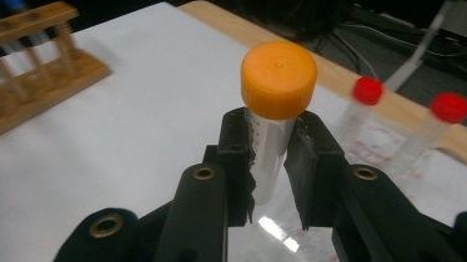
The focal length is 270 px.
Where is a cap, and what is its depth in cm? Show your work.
Position in the image: (277, 70)
Edge pixels: (279, 41), (279, 119)
Apparent span = 119 - 41 = 78 px
Physical span ≈ 1.8 cm
Depth = focal length × physical span / apparent span = 270 × 1.8 / 78 = 6.2 cm
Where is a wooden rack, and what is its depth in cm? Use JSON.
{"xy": [28, 92], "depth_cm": 32.5}
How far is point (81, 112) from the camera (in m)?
0.330
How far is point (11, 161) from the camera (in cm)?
27.8
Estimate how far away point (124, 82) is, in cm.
37.2
